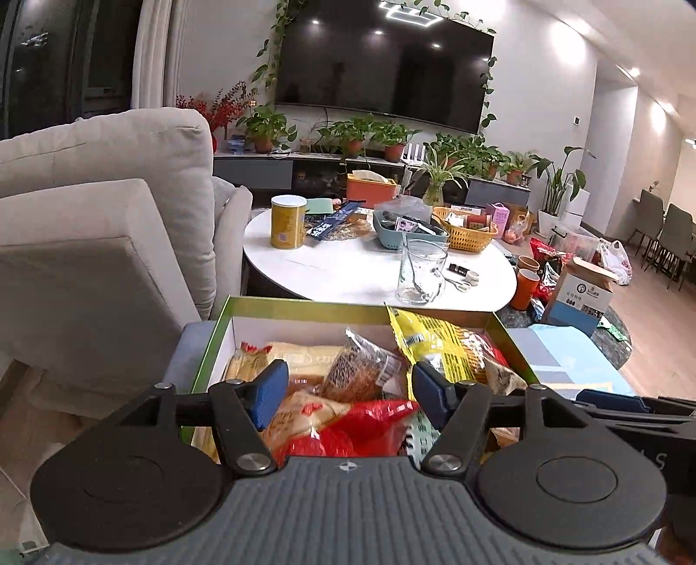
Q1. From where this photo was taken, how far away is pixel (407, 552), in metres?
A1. 0.037 m

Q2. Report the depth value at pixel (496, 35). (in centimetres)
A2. 181.7 cm

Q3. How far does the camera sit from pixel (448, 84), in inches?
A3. 79.8 in

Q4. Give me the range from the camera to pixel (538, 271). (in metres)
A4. 0.859 m

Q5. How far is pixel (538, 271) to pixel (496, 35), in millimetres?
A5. 2321 mm

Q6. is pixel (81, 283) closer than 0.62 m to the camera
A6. yes

